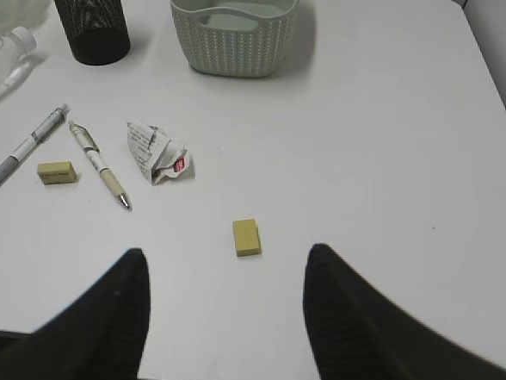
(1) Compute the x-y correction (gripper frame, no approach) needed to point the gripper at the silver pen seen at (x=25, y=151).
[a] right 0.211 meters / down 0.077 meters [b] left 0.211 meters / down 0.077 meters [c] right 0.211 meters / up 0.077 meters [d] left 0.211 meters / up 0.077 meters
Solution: b
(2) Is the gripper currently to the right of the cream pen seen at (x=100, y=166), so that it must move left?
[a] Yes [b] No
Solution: a
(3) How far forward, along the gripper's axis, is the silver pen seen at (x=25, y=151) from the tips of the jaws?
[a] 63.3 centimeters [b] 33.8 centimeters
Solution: b
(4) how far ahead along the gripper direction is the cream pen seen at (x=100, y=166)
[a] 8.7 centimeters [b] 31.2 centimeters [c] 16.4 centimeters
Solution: b
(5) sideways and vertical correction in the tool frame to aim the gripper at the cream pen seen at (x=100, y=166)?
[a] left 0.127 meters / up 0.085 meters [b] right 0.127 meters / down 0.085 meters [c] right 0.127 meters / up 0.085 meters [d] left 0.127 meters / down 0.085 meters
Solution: d
